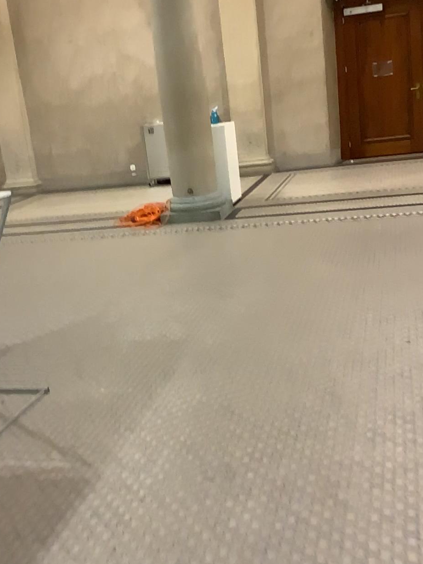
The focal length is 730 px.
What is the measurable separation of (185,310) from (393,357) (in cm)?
157

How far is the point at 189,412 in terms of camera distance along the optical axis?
3.43 metres

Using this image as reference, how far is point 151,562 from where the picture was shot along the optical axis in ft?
7.79

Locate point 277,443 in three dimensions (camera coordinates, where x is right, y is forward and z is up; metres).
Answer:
(0.27, 3.06, -0.67)

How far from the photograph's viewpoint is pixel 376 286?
4948 millimetres

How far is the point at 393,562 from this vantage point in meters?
2.27

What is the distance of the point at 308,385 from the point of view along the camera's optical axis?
359cm

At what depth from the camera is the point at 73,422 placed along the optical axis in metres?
3.42

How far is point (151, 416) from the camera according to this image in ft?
11.2

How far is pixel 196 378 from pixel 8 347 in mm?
1433

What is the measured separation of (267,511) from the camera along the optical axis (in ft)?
8.49

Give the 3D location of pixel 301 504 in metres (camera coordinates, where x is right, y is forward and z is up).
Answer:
(0.32, 2.61, -0.79)

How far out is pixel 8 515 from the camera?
8.92ft

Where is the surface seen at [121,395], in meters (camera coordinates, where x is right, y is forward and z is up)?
(-0.46, 3.70, -0.58)
